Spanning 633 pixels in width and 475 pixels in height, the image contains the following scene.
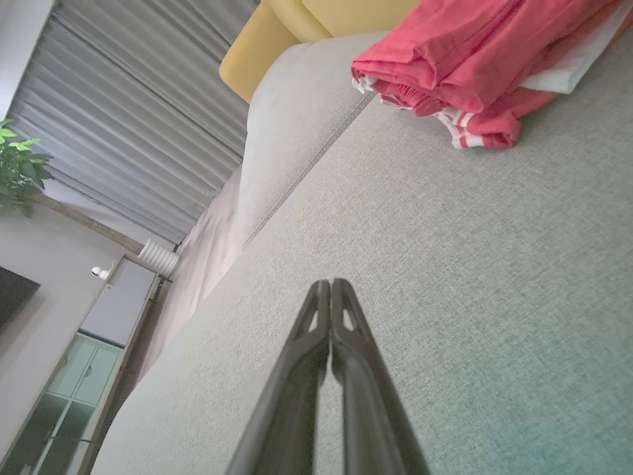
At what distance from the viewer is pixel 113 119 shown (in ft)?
11.38

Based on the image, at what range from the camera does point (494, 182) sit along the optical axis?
0.18m

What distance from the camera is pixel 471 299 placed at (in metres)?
0.16

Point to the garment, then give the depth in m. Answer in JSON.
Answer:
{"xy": [472, 60], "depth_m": 0.166}

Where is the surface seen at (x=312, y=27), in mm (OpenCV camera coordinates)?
(-19, -972, 1572)

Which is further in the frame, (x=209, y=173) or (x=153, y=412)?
(x=209, y=173)

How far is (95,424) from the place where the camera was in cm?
183.0

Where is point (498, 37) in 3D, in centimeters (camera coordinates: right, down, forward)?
(9.0, -9.8, 16.1)

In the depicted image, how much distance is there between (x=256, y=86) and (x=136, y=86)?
1.49m

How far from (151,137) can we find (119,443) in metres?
3.74

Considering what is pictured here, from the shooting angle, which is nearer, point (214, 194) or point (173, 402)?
point (173, 402)

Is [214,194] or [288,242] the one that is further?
[214,194]

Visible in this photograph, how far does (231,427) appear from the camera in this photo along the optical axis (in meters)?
0.25

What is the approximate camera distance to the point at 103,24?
309.3cm

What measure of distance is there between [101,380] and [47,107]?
2.86 meters

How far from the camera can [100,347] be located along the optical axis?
219.6 centimetres

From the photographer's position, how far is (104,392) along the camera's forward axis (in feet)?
6.54

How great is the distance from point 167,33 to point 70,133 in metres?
1.45
